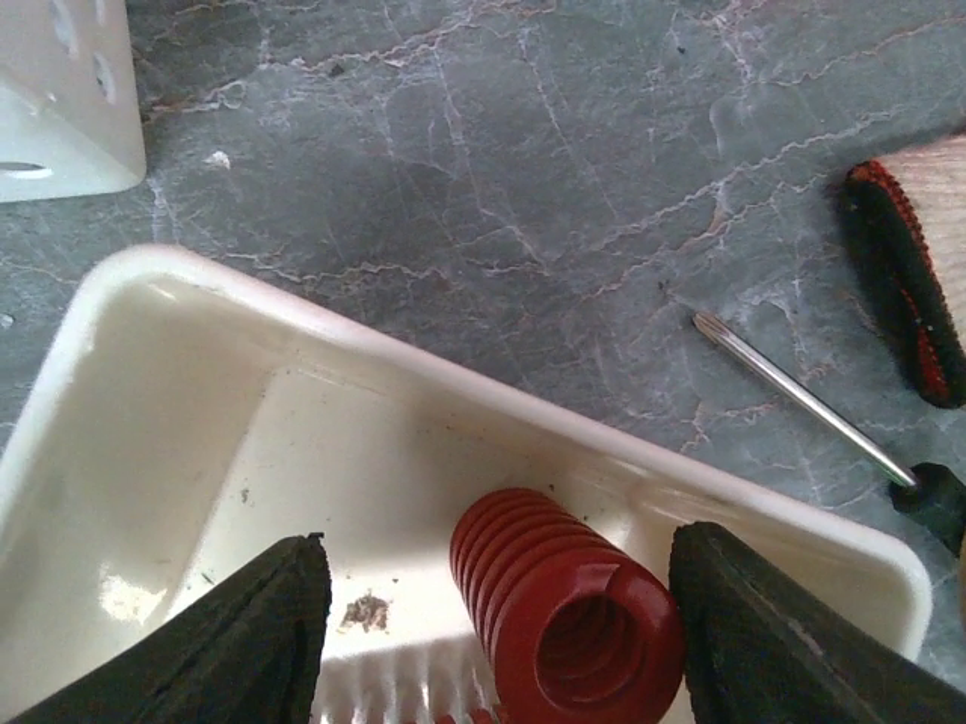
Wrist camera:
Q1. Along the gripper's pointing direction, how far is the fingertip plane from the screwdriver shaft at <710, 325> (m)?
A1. 0.063 meters ahead.

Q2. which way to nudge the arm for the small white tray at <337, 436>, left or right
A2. I'd say left.

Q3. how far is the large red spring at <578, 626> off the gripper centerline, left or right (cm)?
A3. Best guess: 1.6 centimeters to the right.

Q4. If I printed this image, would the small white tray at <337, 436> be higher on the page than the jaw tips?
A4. Yes.

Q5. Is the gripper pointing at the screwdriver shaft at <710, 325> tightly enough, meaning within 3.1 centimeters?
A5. No

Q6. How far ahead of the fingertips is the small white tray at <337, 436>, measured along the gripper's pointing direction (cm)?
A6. The small white tray at <337, 436>: 3.7 centimeters.

